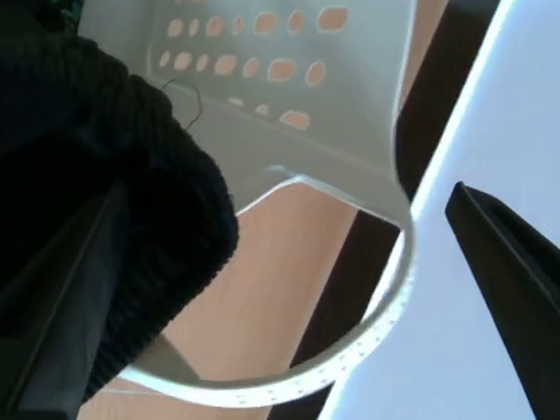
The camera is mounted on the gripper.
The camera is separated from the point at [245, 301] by 26.1 in.
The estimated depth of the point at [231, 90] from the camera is 13.9 in.
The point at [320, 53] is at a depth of 11.7 in.
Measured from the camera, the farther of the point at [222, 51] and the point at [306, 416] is the point at [306, 416].
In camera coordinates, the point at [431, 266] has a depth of 25.8 in.
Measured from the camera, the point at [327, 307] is 29.6 in away.
